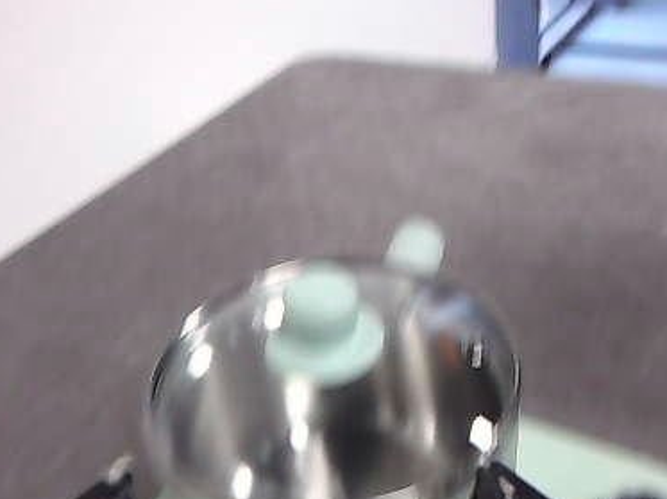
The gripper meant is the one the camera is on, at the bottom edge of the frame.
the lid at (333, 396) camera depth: 33 centimetres
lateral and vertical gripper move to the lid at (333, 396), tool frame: 1 centimetre to the right, then 8 centimetres down
